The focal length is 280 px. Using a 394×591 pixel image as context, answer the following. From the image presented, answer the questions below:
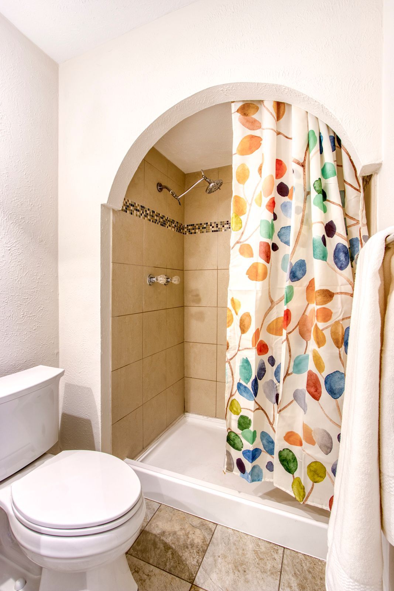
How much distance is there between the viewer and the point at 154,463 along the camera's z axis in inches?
68.5

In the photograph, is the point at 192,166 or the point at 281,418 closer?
the point at 281,418

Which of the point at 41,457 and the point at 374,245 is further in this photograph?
the point at 41,457

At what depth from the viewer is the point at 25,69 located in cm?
134

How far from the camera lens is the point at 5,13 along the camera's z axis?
4.03ft

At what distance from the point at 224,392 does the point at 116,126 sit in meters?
1.95

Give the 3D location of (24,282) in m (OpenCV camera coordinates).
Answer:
(-0.85, -0.06, 1.35)

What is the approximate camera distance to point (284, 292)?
4.23ft

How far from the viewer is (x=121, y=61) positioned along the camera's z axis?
1.36m

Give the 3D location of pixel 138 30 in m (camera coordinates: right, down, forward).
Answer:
(-0.28, -1.27, 1.32)

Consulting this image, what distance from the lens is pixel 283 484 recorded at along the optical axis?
1.26 metres

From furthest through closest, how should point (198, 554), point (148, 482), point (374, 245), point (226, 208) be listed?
point (226, 208), point (148, 482), point (198, 554), point (374, 245)

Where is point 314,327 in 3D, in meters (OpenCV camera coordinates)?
(0.50, 0.14, 1.16)

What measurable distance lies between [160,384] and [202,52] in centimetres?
191

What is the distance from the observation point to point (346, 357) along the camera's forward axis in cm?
113

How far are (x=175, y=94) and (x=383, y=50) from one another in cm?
79

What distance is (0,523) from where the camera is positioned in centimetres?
112

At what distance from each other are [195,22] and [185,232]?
133 cm

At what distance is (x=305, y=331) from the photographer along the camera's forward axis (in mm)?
1217

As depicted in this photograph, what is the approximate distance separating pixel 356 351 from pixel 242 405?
797mm

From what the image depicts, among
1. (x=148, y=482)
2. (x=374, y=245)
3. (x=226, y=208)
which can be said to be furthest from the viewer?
(x=226, y=208)

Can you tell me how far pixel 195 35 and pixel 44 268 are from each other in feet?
4.27

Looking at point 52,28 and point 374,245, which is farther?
point 52,28
